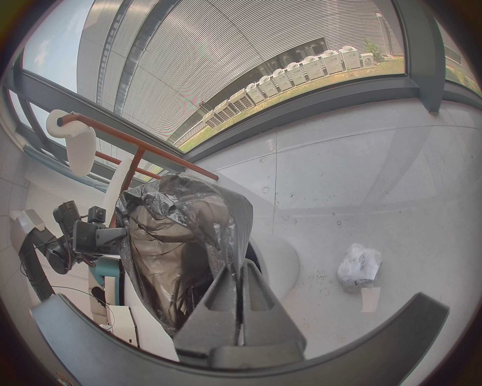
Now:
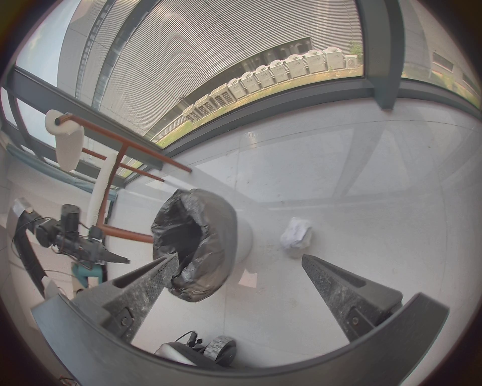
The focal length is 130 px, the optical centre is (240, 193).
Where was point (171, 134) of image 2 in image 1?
[191, 140]
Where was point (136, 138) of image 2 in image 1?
[158, 143]
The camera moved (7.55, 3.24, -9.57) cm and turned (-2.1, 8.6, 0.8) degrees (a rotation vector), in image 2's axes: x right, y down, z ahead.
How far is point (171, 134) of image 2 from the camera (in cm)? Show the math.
Same point in image 1: (191, 140)
Lens distortion: too large to triangulate
Depth ≈ 80.9 cm
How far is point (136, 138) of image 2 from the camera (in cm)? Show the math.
Same point in image 1: (158, 143)
Lens distortion: too large to triangulate
Depth ≈ 76.5 cm
